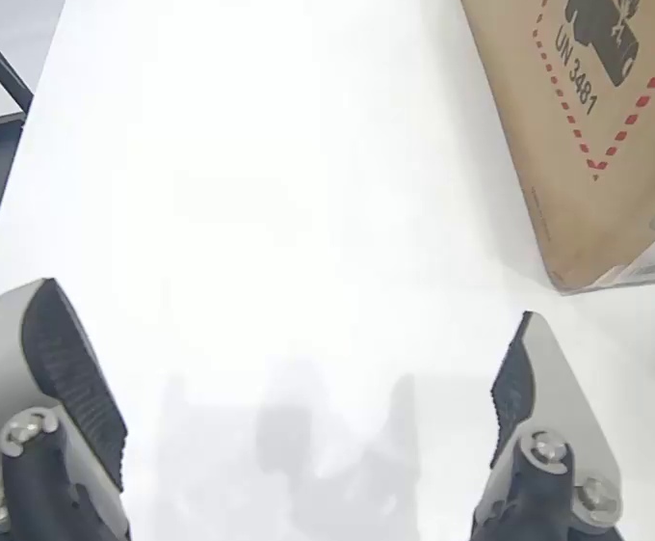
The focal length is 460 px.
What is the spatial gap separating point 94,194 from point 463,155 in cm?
24.5

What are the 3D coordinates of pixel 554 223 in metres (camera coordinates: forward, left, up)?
(0.246, -0.116, 0.024)

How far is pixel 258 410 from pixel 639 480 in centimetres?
18.0

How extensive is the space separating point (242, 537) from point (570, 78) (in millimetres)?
256

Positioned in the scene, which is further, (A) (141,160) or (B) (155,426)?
(A) (141,160)

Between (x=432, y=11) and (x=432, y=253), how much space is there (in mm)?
206

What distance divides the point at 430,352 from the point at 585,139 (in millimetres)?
120

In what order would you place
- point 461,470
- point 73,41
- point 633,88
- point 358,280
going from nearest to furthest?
point 633,88 < point 461,470 < point 358,280 < point 73,41

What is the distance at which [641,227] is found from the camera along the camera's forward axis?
0.625ft

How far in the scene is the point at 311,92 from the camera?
13.00 inches

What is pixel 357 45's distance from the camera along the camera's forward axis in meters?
0.347

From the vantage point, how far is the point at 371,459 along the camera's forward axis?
0.721 feet

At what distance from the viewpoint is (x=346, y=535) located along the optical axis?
20.5 centimetres

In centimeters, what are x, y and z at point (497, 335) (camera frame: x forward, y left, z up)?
(24.4, -8.8, -3.4)

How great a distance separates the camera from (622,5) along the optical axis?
16.7 cm

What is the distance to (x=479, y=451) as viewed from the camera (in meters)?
0.219

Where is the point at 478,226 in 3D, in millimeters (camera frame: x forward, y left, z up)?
(273, -86, 25)

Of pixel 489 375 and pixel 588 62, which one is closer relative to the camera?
pixel 588 62

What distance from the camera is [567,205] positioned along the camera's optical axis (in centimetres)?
22.9

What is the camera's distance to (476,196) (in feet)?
0.925

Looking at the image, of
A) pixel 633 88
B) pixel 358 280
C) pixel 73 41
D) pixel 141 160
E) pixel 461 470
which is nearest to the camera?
pixel 633 88

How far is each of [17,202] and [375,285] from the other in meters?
0.255

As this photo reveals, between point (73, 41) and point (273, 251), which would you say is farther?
point (73, 41)
